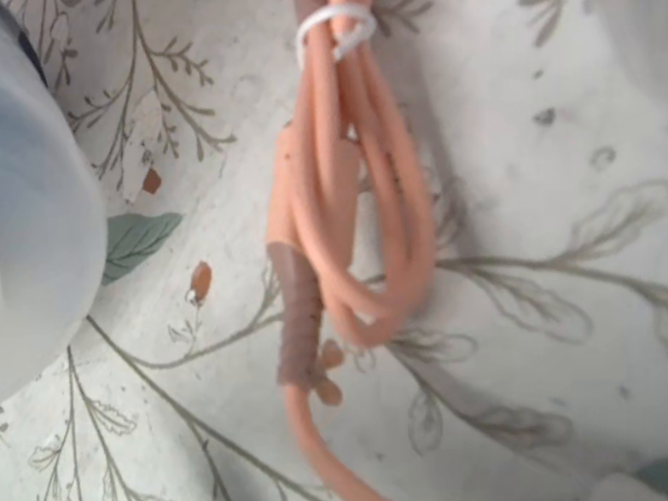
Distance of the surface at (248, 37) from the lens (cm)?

13.3 cm

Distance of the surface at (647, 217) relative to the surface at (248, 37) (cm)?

8.2 cm

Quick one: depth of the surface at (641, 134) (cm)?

10.0 cm

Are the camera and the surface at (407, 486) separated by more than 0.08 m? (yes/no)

yes

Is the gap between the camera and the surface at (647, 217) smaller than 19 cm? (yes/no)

yes

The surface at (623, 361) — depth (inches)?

3.7 in

